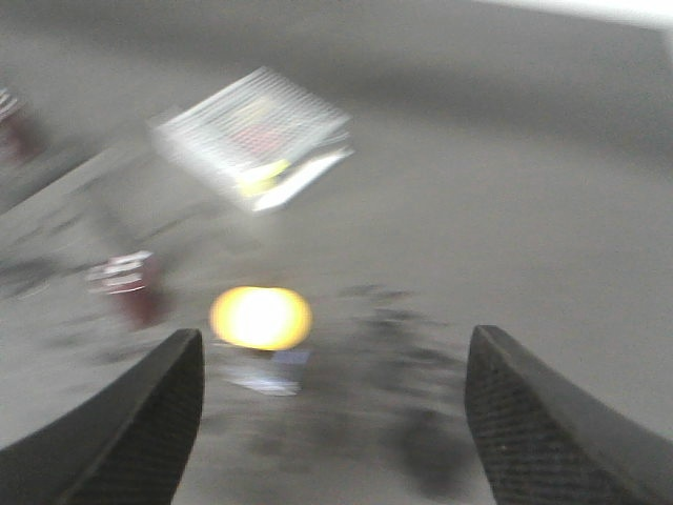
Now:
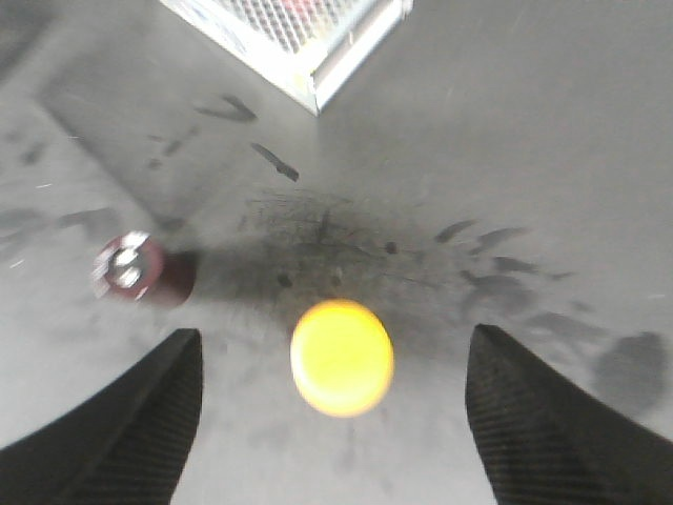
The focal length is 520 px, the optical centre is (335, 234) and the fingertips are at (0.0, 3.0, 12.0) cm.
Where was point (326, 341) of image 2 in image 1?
[258, 311]
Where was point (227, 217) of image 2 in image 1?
[190, 274]
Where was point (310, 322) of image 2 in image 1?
[247, 299]
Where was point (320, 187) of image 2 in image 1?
[265, 259]
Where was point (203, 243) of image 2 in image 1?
[169, 289]
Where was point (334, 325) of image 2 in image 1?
[267, 302]
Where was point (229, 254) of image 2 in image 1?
[187, 297]
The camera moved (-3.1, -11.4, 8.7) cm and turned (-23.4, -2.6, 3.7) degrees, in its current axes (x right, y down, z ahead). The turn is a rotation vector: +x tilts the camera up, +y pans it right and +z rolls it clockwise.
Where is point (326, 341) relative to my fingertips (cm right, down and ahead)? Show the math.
In image 1: (258, 311)
Lens distortion: small
With the camera's turn undone = (258, 311) rotated by (23.4, 2.6, -3.7) degrees = (279, 99)
Shift in y = 99 − 341 = -242 px
Pixels from centre = 99 − 234 = -135 px
Depth = (focal length × move down − pixels from centre × move ahead) / shift = (520 × (-11.4) − (-135) × 8.7) / (-242) = (-5928 − (-1174.5)) / (-242) = -4753.5 / (-242) = 19.6 cm
Right of the camera = (x − centre x) × depth / focal length = (326 − 335) × 19.6 / 520 = -0.3 cm
Down from the camera = (y − centre y) × depth / focal length = (341 − 234) × 19.6 / 520 = 4.0 cm
From the fingertips = (right, down, depth) − fingertips = (-0.3, 4.0, 19.6) − (0.0, 3.0, 12.0) = (-0.3, 1.0, 7.6) cm
Between the fingers? no
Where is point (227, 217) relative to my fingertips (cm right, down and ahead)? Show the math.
In image 1: (190, 274)
Lens distortion: small
With the camera's turn undone = (190, 274) rotated by (23.4, 2.6, -3.7) degrees = (205, 65)
Shift in y = 65 − 217 = -152 px
Pixels from centre = 65 − 234 = -169 px
Depth = (focal length × move down − pixels from centre × move ahead) / shift = (520 × (-11.4) − (-169) × 8.7) / (-152) = (-5928 − (-1470.3)) / (-152) = -4457.7 / (-152) = 29.3 cm
Right of the camera = (x − centre x) × depth / focal length = (227 − 335) × 29.3 / 520 = -6.1 cm
Down from the camera = (y − centre y) × depth / focal length = (217 − 234) × 29.3 / 520 = -1.0 cm
From the fingertips = (right, down, depth) − fingertips = (-6.1, -1.0, 29.3) − (0.0, 3.0, 12.0) = (-6.1, -4.0, 17.3) cm
Between the fingers? no
